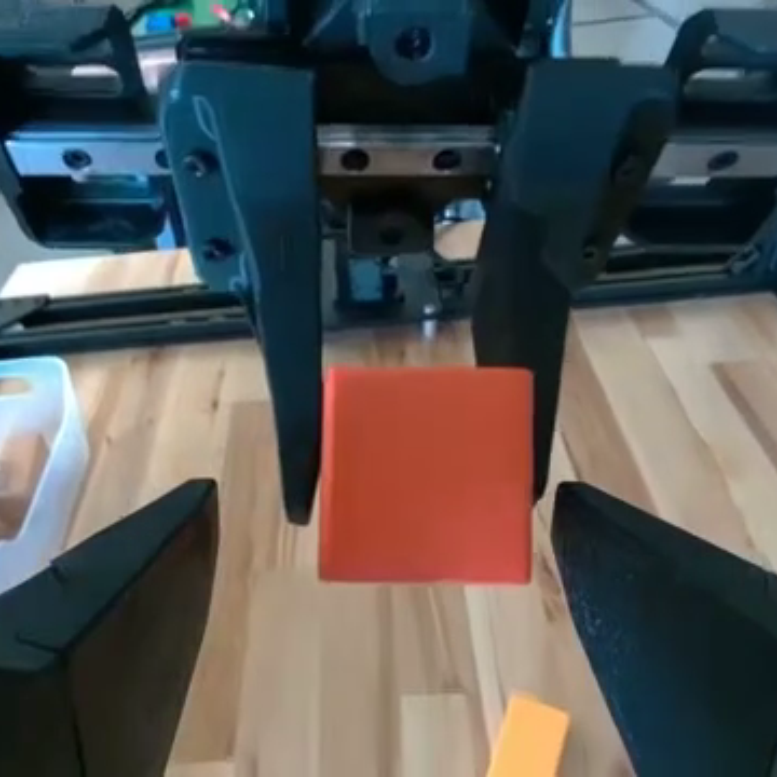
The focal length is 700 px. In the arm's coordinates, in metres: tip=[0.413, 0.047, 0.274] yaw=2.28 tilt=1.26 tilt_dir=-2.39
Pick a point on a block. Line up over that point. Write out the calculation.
Block: pixel (428, 475)
Going straight down, the gripper lands at: (399, 517)
Error right in the picture ≈ 0.005 m
Error up in the picture ≈ 0.003 m
Picture right, in the arm's axes = (cos(yaw), sin(yaw)) = (cos(2.28), sin(2.28)) = (-0.651, 0.759)
Picture up, in the arm's axes = (-sin(yaw), cos(yaw)) = (-0.759, -0.651)
Move = error right * picture right + error up * picture up = 0.005 * (-0.651, 0.759) + 0.003 * (-0.759, -0.651) = (-0.006, 0.002) m
Target = tip + move = (0.413, 0.047) + (-0.006, 0.002) = (0.407, 0.049) m
Distance to move = sqrt((-0.006)^2 + 0.002^2) = 0.006 m
Lined up before the move (within 0.02 m)? 0.006 < 0.02, so yes
